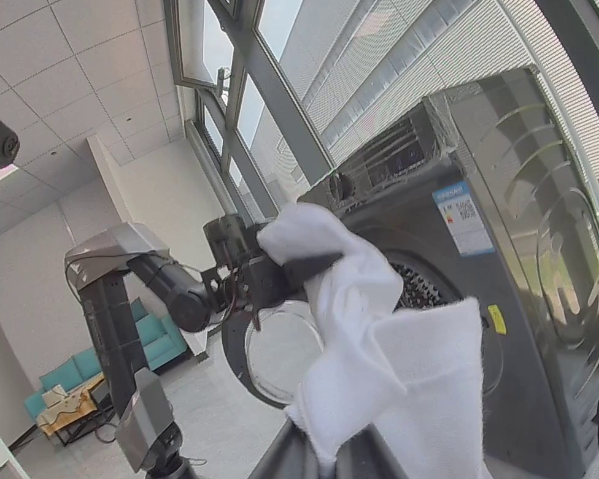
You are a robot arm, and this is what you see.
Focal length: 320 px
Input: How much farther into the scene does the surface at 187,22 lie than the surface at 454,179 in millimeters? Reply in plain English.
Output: Around 2048 millimetres, I think.
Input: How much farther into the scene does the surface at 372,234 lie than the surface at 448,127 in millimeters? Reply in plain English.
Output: Around 269 millimetres, I think.
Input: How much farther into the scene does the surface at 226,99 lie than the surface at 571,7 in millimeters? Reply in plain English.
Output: Around 2720 millimetres, I think.
